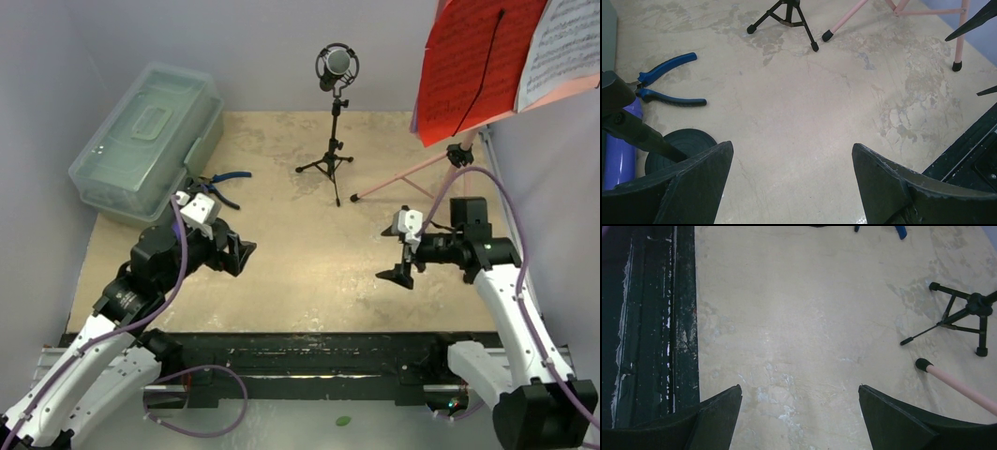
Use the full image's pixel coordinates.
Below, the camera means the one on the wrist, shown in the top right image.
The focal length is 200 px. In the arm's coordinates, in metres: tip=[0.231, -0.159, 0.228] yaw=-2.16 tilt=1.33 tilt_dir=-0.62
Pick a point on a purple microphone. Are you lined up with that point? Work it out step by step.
Purple microphone: at (620, 156)
Where the gripper would land, going straight down: (778, 186)
Error right in the image ≈ -0.232 m
Error up in the image ≈ 0.029 m
Image right, in the arm's axes = (cos(yaw), sin(yaw)) = (cos(-2.16), sin(-2.16)) = (-0.556, -0.831)
Image up, in the arm's axes = (-sin(yaw), cos(yaw)) = (0.831, -0.556)
Move = error right × image right + error up × image up = -0.232 × (-0.556, -0.831) + 0.029 × (0.831, -0.556) = (0.153, 0.177) m
Target = tip + move = (0.231, -0.159) + (0.153, 0.177) = (0.384, 0.018) m
Length of the move = √(0.153² + 0.177²) = 0.234 m
Lined up (within 0.02 m)? 0.234 ≥ 0.02, so no
